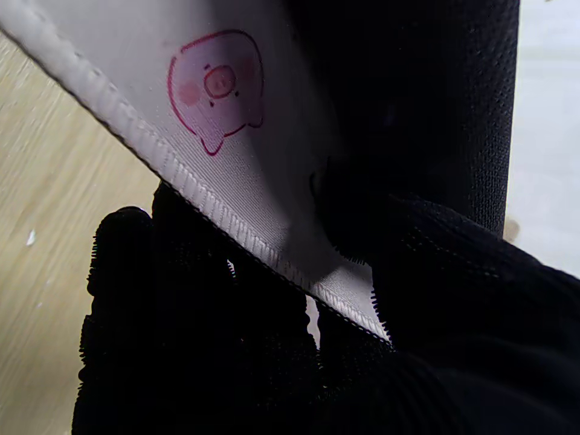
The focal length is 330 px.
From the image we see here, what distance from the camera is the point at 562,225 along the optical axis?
0.47 metres

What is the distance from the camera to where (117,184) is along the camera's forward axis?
0.734 ft

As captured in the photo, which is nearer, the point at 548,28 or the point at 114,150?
the point at 114,150

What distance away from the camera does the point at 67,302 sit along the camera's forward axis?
0.20 m

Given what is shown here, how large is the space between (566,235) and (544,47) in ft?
1.11

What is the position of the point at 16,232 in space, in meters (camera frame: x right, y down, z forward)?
(-0.134, 0.007, 0.165)

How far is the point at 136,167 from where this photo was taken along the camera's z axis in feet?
0.78

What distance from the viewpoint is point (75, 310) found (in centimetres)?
21.3

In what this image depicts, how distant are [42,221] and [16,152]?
3.9cm

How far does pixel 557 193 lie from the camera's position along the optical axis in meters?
0.49

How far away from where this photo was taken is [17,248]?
0.17m

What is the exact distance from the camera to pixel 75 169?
0.619 feet

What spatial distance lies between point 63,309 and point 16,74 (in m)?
0.13

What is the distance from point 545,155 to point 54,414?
66.7cm

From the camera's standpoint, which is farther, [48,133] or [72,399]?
[72,399]

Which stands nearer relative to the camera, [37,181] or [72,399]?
[37,181]

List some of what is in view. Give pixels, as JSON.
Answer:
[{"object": "little pink pig drawing", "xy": [217, 91]}]

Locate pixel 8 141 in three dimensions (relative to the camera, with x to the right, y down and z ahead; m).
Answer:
(-0.127, -0.034, 0.151)
